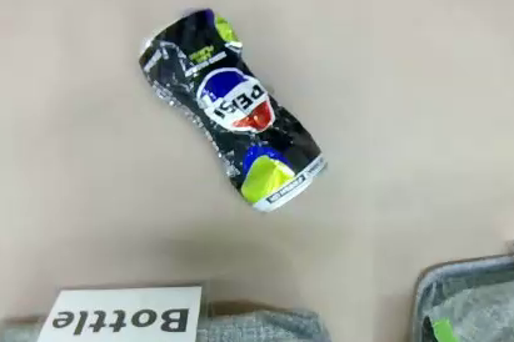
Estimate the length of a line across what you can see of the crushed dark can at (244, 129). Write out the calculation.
Actual size ≈ 12.5 cm
Endpoints: (169, 26), (293, 196)
Apparent size = √((293 - 169)² + (196 - 26)²) = 210 px
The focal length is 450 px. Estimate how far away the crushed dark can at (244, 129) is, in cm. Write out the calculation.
Depth = focal length · actual size / apparent size = 450 · 12.5 / 210 = 26.8 cm
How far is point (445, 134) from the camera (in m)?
0.322
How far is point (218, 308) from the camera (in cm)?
33.1
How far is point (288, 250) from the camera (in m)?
0.327
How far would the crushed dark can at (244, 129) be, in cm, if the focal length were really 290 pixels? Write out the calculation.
Depth = focal length · actual size / apparent size = 290 · 12.5 / 210 = 17.3 cm
